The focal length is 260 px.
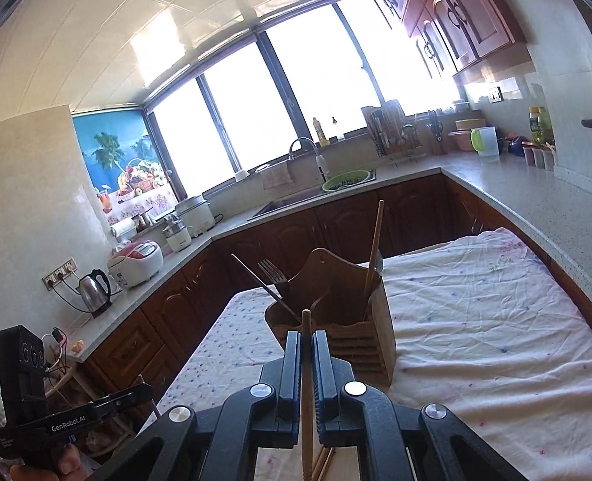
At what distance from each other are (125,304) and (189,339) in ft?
1.337

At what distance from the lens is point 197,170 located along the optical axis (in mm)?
2357

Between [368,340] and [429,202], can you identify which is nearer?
[368,340]

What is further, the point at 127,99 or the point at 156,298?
the point at 127,99

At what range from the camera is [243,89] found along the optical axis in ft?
6.449

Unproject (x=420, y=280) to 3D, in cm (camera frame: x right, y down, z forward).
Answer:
(25.2, 7.6, 48.5)

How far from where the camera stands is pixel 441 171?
1125 mm

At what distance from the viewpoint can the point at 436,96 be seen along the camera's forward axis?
1.540 meters

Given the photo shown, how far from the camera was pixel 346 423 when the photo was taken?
6.1 cm

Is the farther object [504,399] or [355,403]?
[504,399]

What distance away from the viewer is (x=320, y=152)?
1.811 m

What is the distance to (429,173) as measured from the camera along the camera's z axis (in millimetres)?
1171

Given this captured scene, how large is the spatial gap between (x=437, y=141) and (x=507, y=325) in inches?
58.11

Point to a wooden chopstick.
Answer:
(306, 404)

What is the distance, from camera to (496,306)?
0.327 meters

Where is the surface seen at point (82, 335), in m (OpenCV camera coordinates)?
(-1.043, 0.418, 0.900)

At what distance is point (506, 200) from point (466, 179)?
300 mm

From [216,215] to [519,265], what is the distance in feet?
7.237
